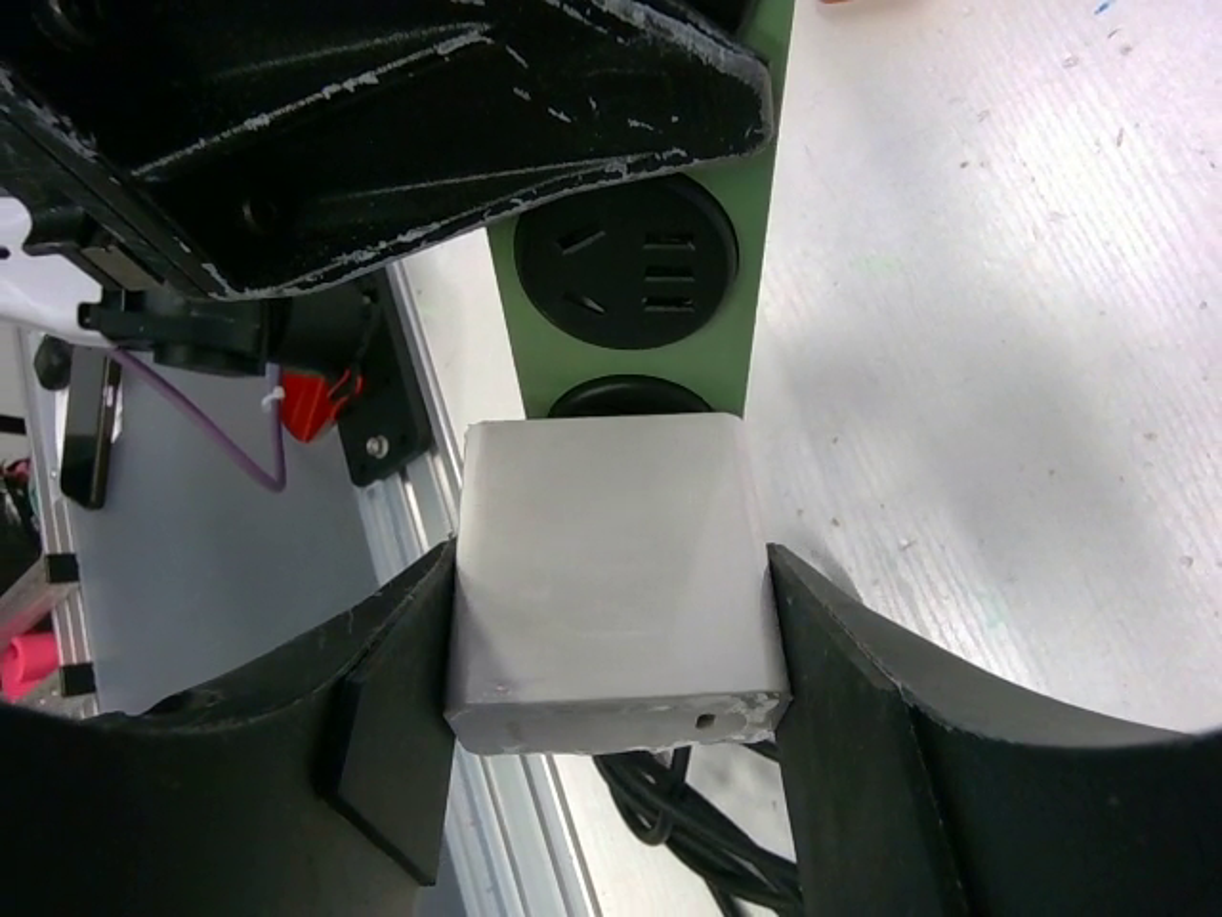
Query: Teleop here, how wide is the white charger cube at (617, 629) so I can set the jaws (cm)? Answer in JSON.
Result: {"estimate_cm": 5.2}
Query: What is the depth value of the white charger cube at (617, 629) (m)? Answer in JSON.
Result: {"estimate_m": 0.118}
